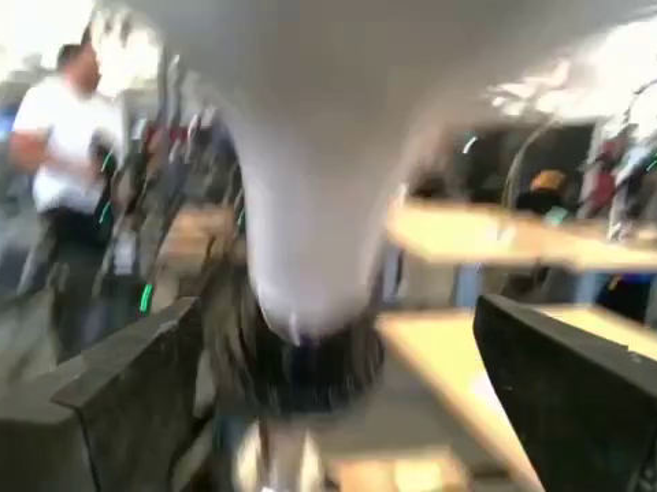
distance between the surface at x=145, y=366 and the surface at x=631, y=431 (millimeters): 75
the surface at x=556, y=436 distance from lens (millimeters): 82
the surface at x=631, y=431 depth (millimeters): 67
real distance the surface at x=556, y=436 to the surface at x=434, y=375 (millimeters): 913
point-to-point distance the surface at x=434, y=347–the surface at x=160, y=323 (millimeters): 1047
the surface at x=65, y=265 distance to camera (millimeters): 2104
